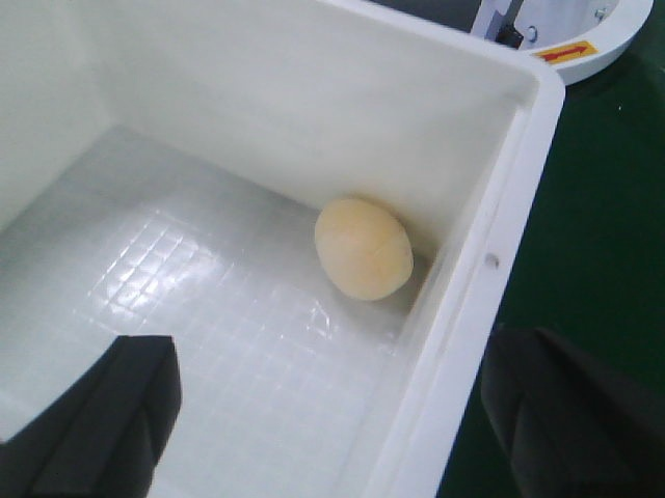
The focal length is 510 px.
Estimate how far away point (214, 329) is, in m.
0.39
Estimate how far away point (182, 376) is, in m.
0.37
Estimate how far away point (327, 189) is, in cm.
41.7
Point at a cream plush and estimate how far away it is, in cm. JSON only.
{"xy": [364, 249], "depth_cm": 35.9}
